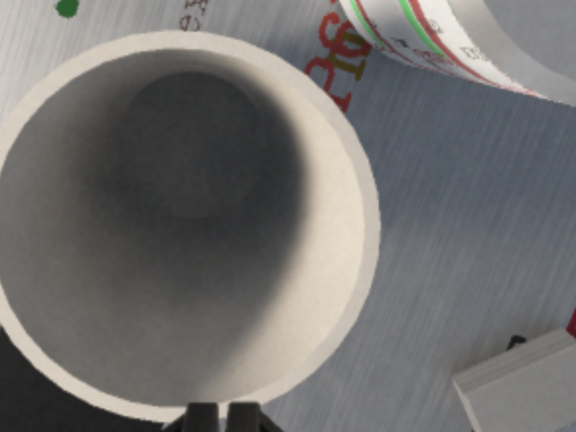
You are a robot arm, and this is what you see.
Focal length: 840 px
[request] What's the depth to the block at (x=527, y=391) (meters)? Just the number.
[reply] 0.273
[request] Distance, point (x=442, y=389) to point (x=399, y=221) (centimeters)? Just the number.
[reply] 6.1
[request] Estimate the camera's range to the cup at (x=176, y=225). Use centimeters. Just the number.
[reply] 25.3
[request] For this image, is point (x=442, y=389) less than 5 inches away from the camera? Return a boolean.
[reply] false
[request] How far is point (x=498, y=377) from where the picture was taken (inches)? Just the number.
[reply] 10.7
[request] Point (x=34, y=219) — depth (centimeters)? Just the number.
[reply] 17.3
